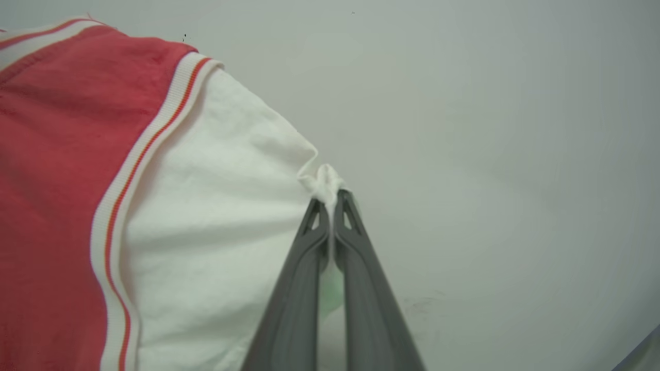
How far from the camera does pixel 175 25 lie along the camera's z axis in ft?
1.50

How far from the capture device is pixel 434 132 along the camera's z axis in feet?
1.60

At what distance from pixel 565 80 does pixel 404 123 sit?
28.1 centimetres

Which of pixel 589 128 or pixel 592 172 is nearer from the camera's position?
pixel 589 128

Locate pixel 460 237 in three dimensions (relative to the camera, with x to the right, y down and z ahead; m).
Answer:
(0.255, 0.108, 0.481)

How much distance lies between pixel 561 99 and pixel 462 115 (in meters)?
0.17

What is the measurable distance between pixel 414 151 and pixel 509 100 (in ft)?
0.64

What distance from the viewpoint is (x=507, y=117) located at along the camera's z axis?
47.0 cm

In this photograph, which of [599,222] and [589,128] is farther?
[599,222]

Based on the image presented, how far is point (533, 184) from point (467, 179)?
0.464ft

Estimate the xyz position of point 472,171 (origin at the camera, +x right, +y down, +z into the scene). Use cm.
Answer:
(29.0, -2.1, 50.3)

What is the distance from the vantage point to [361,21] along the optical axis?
439mm

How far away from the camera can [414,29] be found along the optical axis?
438 mm

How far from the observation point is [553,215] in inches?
20.10

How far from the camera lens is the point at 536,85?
17.37 inches

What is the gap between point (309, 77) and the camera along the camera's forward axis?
0.47m

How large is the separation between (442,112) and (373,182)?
0.19m

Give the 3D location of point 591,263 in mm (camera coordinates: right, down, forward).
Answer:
(512, 158, 462)

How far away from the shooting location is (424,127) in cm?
48.6

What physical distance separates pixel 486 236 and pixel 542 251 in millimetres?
130

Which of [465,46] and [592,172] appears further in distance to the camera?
[592,172]
